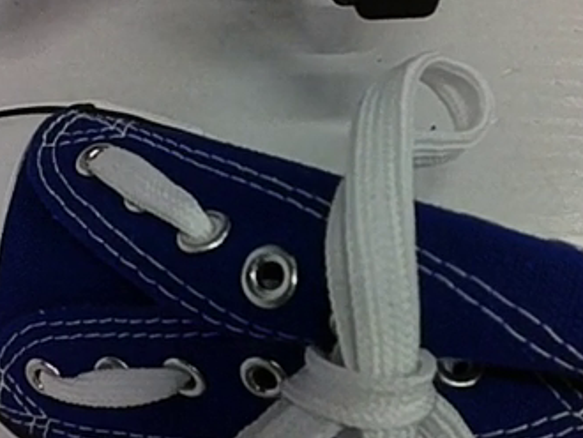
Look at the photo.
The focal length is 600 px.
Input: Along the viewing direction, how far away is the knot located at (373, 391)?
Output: Approximately 3.2 inches.
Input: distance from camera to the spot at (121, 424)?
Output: Approximately 4.6 inches.
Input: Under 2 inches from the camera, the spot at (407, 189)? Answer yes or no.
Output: No.
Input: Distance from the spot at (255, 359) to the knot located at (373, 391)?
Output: Approximately 1.2 inches.
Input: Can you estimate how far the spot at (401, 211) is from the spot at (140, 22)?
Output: Approximately 5.1 inches.
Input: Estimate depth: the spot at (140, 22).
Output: Approximately 7.0 inches.
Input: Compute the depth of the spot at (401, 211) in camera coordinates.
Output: Approximately 3.3 inches.
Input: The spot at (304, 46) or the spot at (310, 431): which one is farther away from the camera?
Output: The spot at (304, 46).
